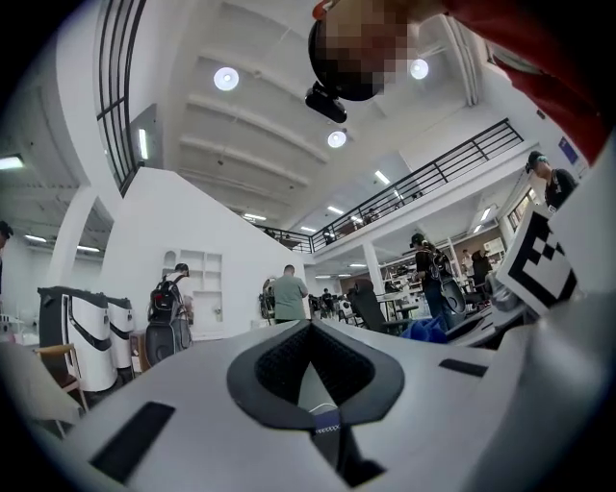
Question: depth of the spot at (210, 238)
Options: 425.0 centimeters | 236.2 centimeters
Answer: 236.2 centimeters

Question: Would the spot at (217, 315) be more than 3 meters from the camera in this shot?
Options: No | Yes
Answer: No

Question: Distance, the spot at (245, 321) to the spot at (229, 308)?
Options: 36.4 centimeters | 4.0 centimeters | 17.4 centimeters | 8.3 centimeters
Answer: 36.4 centimeters

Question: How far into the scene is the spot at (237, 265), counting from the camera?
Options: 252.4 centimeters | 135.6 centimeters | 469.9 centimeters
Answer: 252.4 centimeters

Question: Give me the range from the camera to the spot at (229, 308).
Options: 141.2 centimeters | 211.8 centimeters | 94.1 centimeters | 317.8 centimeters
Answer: 211.8 centimeters

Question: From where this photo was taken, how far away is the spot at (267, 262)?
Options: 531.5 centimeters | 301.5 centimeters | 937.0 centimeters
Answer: 301.5 centimeters

